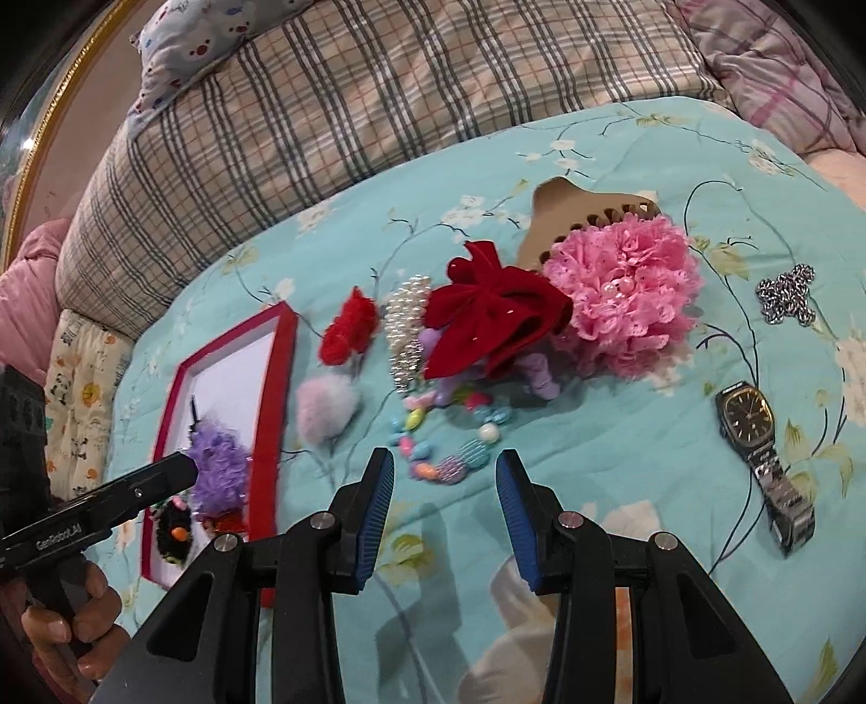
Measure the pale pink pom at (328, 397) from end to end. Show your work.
Physical size ≈ 4.6 cm
Edge pixels: (328, 373), (328, 442)
Size in the image = 442 - 373 = 69 px
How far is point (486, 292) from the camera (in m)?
0.169
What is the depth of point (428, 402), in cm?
18.7
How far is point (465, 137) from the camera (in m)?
0.361
